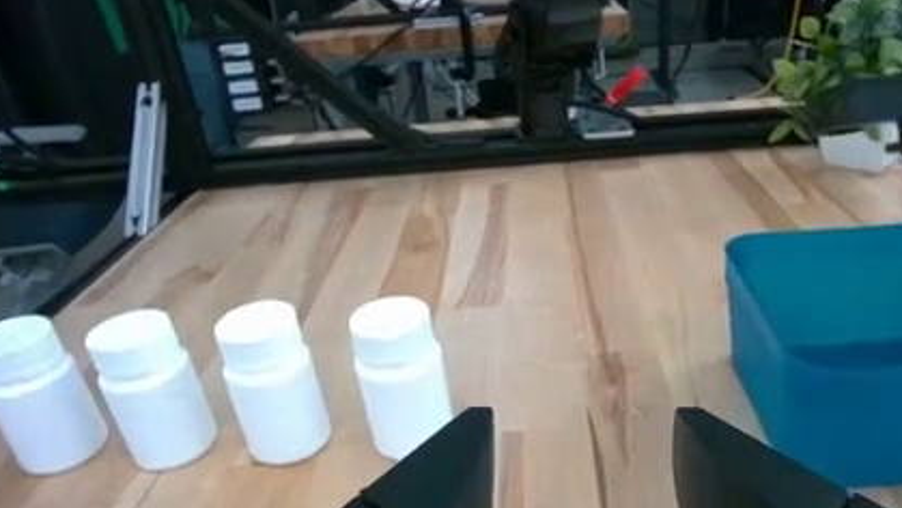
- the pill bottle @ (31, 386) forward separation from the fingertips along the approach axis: 197 millimetres.
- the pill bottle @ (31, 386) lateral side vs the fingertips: Left.
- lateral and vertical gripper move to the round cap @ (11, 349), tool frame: Left by 248 millimetres and down by 67 millimetres.
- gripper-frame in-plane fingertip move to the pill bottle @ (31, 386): Left by 245 millimetres and down by 86 millimetres.
